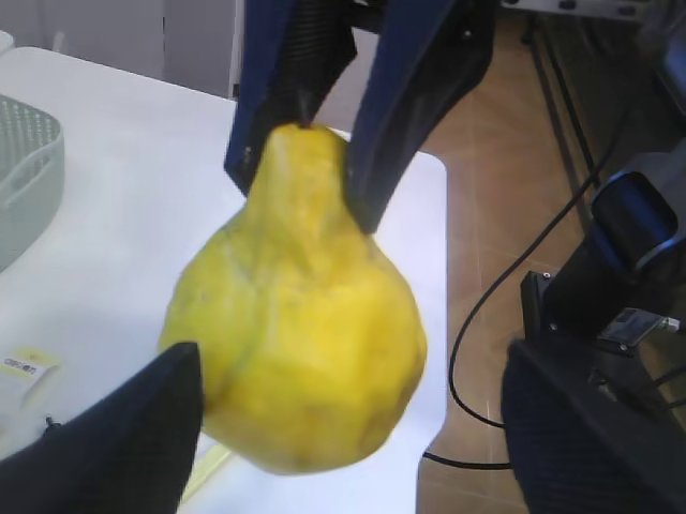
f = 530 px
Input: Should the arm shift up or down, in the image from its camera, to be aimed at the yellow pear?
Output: Up
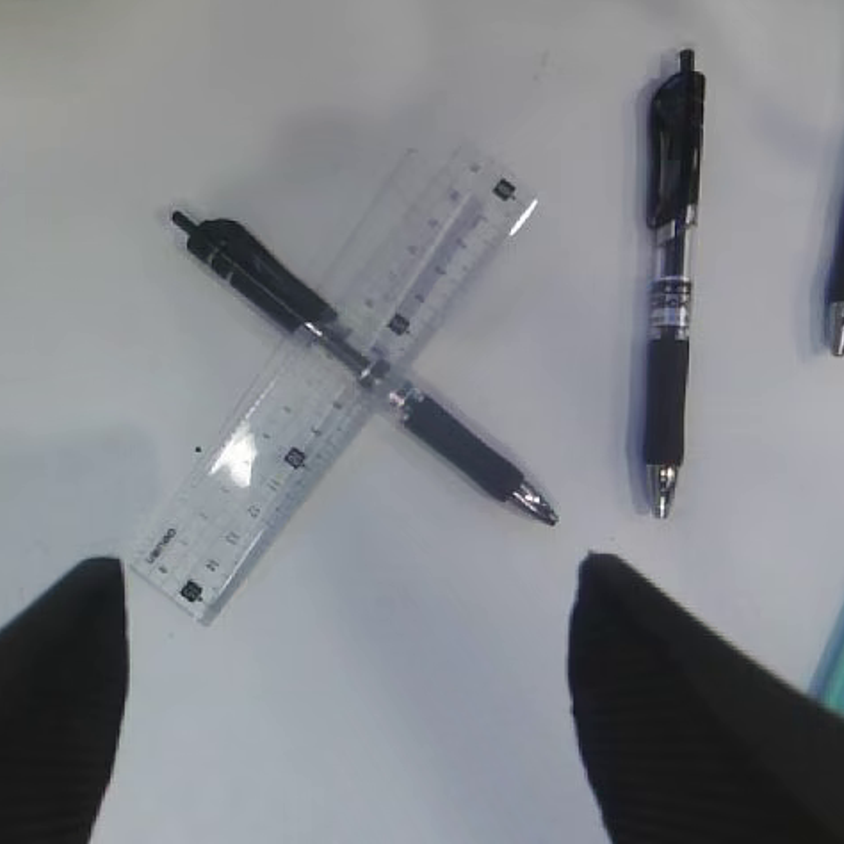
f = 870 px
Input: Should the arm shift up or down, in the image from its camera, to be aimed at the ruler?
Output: Up
